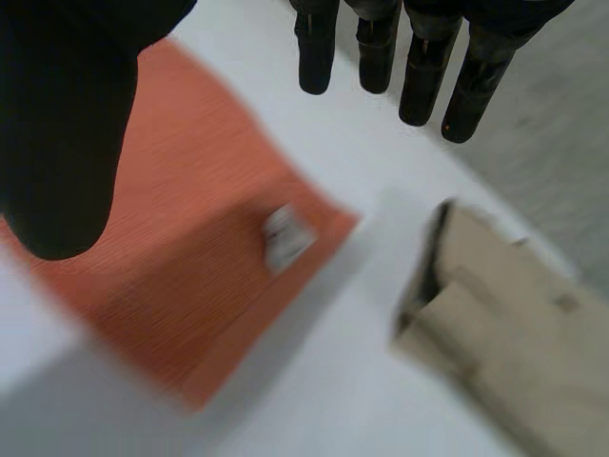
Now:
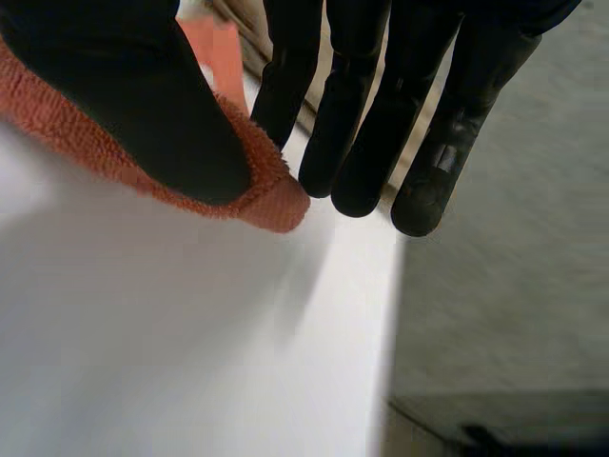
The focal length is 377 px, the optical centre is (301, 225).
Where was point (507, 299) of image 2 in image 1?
out of view
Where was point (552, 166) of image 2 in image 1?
out of view
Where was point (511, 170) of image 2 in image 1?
out of view
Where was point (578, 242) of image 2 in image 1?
out of view
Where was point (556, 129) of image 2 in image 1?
out of view
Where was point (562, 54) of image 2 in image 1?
out of view
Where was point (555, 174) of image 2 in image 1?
out of view
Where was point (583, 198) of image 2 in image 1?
out of view
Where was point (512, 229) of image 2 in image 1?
out of view
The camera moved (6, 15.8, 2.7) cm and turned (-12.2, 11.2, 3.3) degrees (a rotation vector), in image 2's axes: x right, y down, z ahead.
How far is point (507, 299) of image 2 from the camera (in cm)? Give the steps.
Match in image 1: out of view, so can't triangulate
Estimated depth ≈ 81.6 cm
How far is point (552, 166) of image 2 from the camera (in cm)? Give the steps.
Match in image 1: out of view, so can't triangulate
Estimated depth ≈ 64.7 cm
